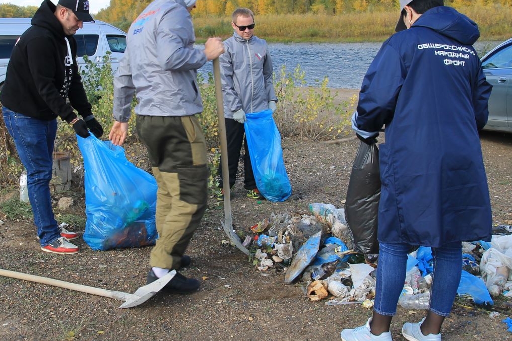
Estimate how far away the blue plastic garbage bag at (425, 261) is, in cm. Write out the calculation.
Endpoints: (422, 246), (428, 274)
Actual size ≈ 17.7 cm
Size in the image = √((428 − 422)² + (274 − 246)²) = 29 px
Focal length ≈ 590 px
Distance from the camera = focal length × actual size ÷ size in the image = 590 × 17.7 ÷ 29 = 360.1 cm
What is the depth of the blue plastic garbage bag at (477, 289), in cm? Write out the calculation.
Endpoints: (458, 284), (493, 302)
Actual size ≈ 21.6 cm
Size in the image = √((493 − 458)² + (302 − 284)²) = 39 px
Distance from the camera = focal length × actual size ÷ size in the image = 590 × 21.6 ÷ 39 = 326.8 cm
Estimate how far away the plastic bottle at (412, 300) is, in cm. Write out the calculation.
Endpoints: (398, 301), (429, 301)
Actual size ≈ 17.5 cm
Size in the image = 429 − 398 = 31 px
Distance from the camera = focal length × actual size ÷ size in the image = 590 × 17.5 ÷ 31 = 333.1 cm
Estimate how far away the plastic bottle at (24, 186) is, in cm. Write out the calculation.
Endpoints: (24, 170), (26, 202)
Actual size ≈ 27.0 cm
Size in the image = √((26 − 24)² + (202 − 170)²) = 32 px
Distance from the camera = focal length × actual size ÷ size in the image = 590 × 27.0 ÷ 32 = 497.8 cm
